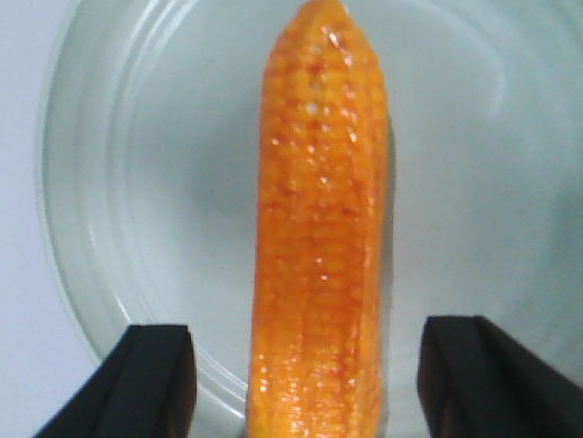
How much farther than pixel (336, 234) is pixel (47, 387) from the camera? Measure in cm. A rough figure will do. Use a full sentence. Seen from the camera, pixel (47, 387) lies further off than pixel (336, 234) by about 9 centimeters.
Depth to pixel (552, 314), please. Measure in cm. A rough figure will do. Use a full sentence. From the lens, pixel (552, 314) is about 16 centimeters away.
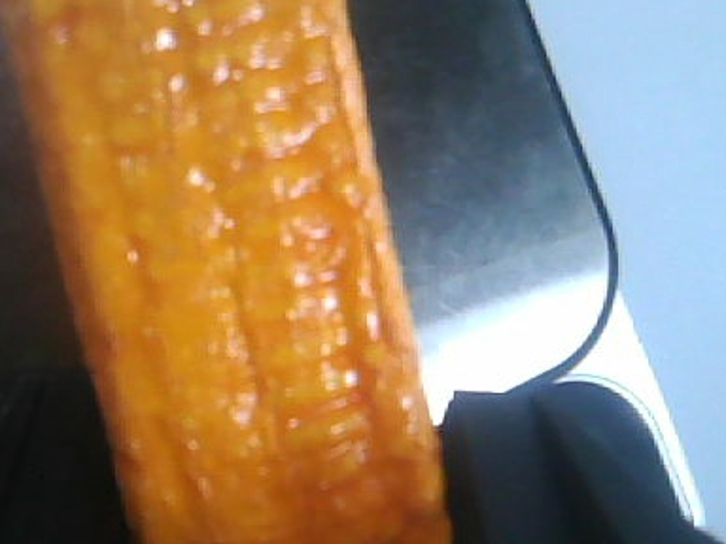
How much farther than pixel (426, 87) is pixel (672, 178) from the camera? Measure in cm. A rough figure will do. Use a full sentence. Seen from the camera, pixel (672, 178) lies further off than pixel (426, 87) by about 6 centimeters.
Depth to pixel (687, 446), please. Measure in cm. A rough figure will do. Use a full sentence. From the lens, pixel (687, 446) is about 21 centimeters away.
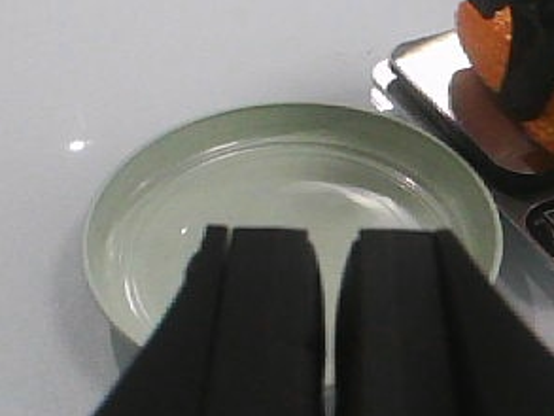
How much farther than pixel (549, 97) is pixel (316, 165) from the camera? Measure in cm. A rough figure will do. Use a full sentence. Seen from the camera, pixel (316, 165) lies further off than pixel (549, 97) by about 7 centimeters.
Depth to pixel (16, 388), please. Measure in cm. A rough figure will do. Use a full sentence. From the lens, pixel (16, 388) is about 42 centimeters away.
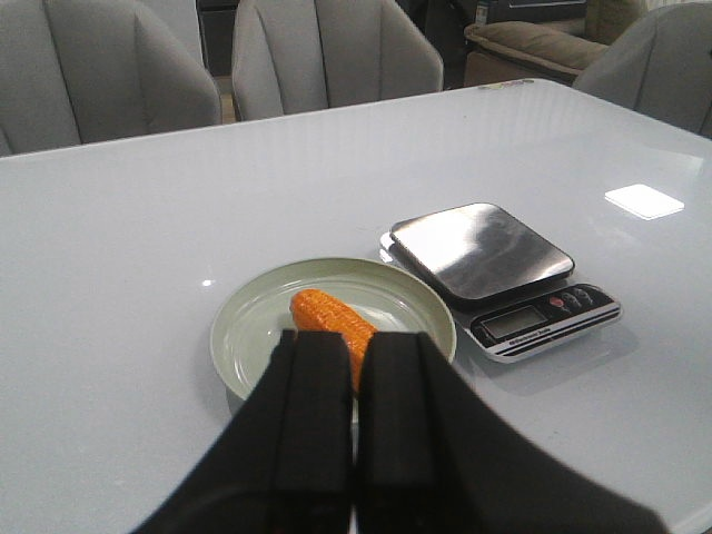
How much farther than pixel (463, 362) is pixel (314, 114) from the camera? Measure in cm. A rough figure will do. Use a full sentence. Seen from the camera, pixel (314, 114) lies further off than pixel (463, 362) by about 51 centimeters.
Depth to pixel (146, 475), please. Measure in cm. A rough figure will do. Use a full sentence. From the lens, pixel (146, 475) is about 36 centimeters away.
